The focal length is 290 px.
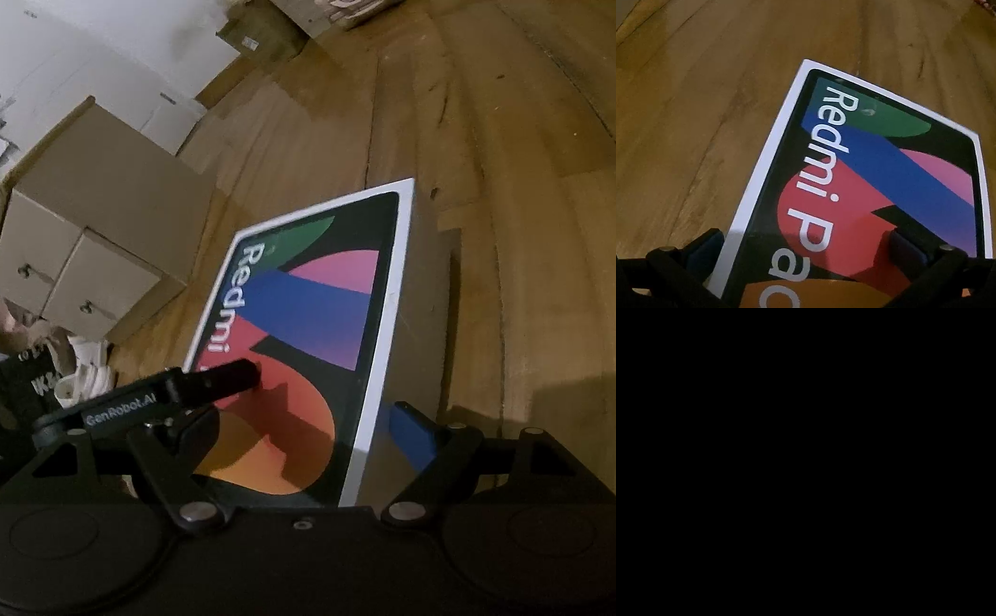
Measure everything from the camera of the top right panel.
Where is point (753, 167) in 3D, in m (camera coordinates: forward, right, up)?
(0.256, -0.047, -0.012)

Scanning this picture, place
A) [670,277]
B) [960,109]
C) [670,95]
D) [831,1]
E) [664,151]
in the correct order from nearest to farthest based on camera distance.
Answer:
1. [670,277]
2. [664,151]
3. [670,95]
4. [960,109]
5. [831,1]

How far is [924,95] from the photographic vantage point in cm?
37.8

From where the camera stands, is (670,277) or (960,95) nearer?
(670,277)

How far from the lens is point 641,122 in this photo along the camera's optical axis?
0.844 ft

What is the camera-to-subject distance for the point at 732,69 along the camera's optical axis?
32.5cm

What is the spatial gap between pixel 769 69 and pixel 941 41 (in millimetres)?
384

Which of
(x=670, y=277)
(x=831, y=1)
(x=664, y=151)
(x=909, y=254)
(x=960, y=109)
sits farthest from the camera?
(x=831, y=1)

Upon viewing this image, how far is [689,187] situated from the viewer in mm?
231

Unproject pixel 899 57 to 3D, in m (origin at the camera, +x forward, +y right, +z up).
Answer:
(0.420, 0.146, 0.151)

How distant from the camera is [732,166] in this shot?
252mm

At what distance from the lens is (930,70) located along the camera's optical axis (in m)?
0.42

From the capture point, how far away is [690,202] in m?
0.22

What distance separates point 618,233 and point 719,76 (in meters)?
0.20

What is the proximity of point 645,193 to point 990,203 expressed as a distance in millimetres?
367

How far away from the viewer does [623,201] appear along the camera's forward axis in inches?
8.24

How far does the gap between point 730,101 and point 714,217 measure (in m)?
0.13

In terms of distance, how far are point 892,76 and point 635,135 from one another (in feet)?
1.08

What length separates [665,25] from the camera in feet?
1.17

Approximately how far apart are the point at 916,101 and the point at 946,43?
25.7cm

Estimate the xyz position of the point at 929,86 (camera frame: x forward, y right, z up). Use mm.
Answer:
(397, 184, 103)

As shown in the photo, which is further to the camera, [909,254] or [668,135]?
[668,135]
